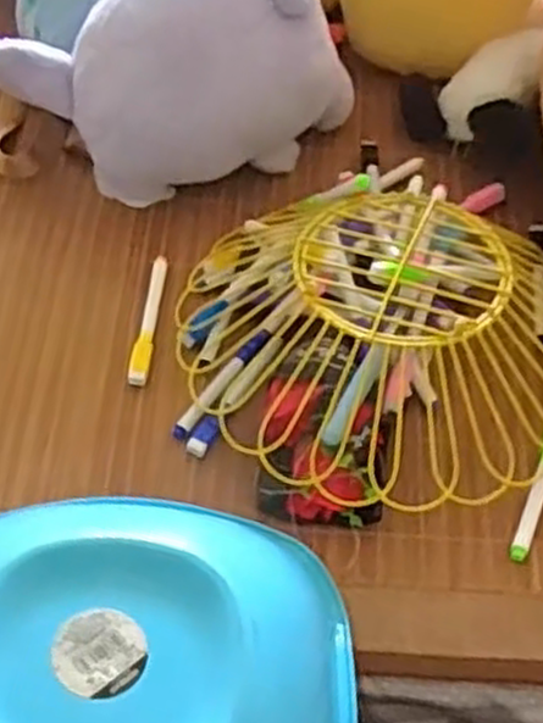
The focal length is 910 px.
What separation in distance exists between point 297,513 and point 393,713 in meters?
0.136

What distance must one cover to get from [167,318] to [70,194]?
6.10 inches

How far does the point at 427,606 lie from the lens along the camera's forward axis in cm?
53.7

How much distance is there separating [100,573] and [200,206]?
37.1cm

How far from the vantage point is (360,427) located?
56.3 cm

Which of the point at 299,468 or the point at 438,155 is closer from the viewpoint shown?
the point at 299,468

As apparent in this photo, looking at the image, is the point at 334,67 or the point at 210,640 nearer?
the point at 210,640

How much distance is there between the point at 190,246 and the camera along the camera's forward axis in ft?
2.297

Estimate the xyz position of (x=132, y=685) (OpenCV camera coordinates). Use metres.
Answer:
(-0.064, 0.150, 0.407)

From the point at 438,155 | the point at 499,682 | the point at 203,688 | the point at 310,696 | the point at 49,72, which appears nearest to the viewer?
the point at 203,688

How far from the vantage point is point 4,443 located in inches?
23.02

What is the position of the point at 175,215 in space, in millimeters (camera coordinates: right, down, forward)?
(-76, -112, 722)

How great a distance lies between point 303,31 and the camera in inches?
26.83

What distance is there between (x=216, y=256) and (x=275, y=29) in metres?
0.160

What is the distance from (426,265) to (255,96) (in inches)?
7.12

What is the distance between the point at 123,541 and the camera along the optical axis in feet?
1.472

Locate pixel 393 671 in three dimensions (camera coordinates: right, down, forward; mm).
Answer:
(71, 179, 517)

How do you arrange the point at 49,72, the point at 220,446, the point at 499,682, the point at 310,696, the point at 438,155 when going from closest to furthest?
the point at 310,696
the point at 499,682
the point at 220,446
the point at 49,72
the point at 438,155

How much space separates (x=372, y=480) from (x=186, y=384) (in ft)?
0.479

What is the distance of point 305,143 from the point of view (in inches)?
30.73

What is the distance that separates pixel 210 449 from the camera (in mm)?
589

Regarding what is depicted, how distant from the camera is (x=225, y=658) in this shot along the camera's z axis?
41.1 centimetres

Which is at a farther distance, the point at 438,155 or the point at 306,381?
the point at 438,155
